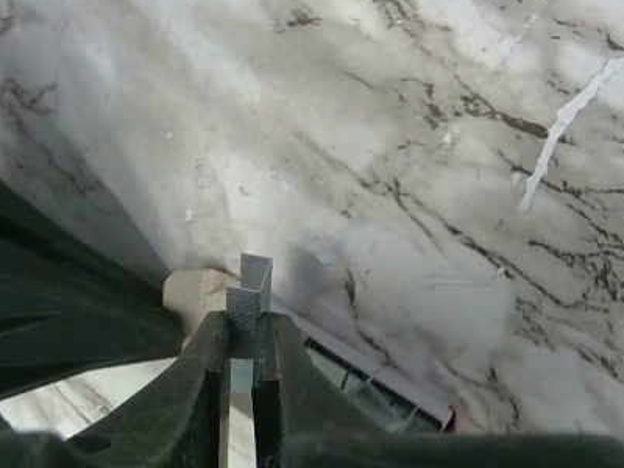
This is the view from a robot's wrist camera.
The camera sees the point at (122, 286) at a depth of 172 mm.
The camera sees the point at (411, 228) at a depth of 137 mm.
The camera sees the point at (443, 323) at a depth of 142 mm.
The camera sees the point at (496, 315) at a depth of 134 mm.
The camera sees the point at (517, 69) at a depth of 112 mm.
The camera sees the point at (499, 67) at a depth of 113 mm.
